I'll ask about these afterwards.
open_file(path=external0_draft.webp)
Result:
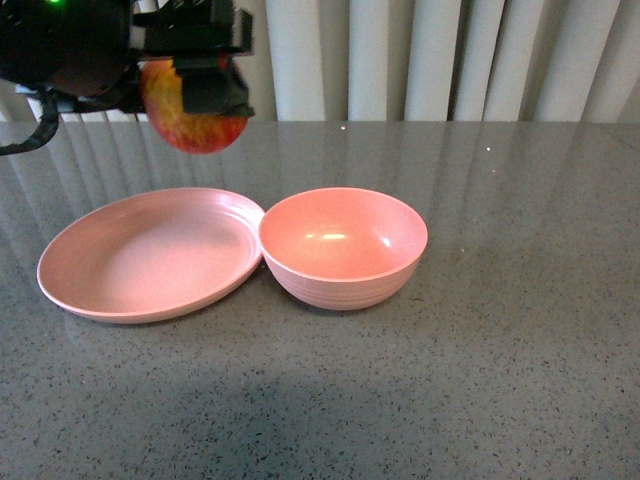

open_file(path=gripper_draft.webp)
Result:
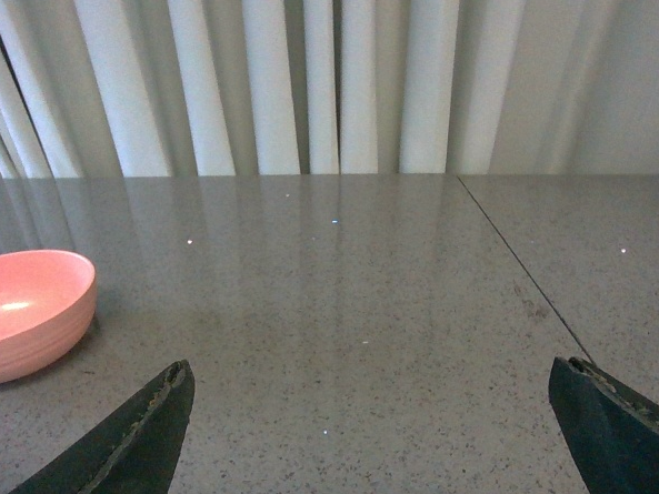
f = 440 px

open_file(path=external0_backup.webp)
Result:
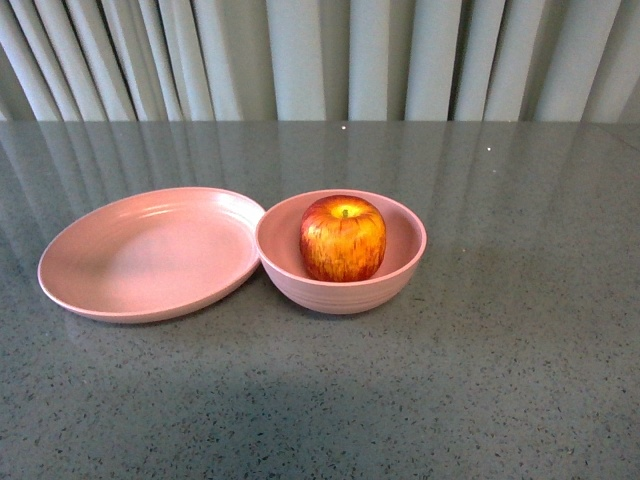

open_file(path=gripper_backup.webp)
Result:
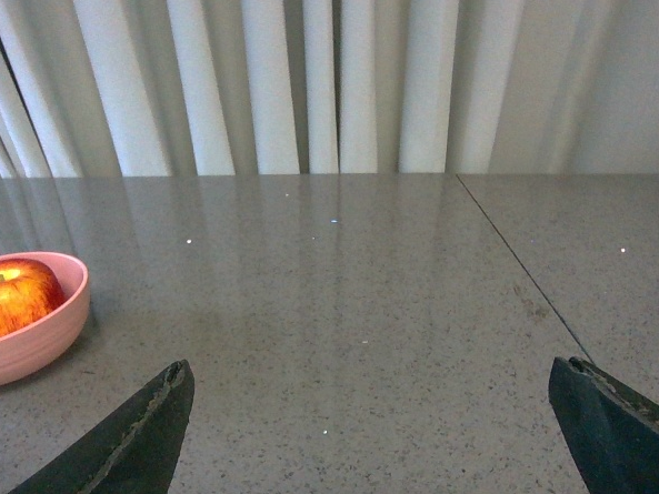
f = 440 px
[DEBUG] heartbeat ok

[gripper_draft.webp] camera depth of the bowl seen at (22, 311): 15.3 inches
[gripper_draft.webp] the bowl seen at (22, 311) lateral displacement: Left 10.8 inches
